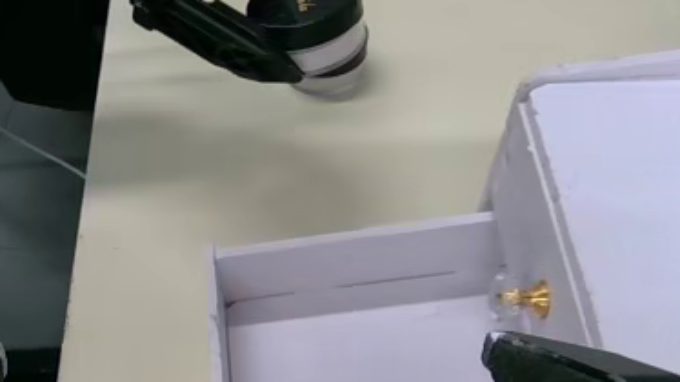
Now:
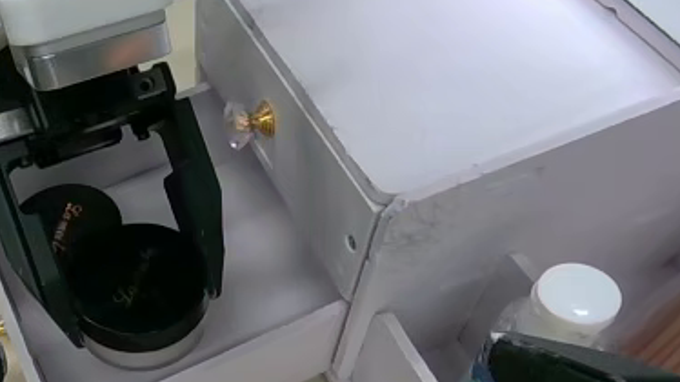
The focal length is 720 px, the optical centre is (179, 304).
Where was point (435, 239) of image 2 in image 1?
out of view
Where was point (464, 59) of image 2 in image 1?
out of view
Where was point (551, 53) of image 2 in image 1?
out of view
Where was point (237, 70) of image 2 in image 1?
[526, 230]
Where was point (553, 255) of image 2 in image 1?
out of view
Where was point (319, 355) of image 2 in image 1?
out of view
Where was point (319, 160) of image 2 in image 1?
out of view
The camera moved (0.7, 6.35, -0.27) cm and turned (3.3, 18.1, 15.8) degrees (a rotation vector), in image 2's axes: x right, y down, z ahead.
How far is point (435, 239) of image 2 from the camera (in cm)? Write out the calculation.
Match in image 1: out of view, so can't triangulate
Depth by eye ≈ 23.9 cm
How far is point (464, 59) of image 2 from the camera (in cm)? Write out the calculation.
Match in image 1: out of view, so can't triangulate
Depth by eye ≈ 25.8 cm
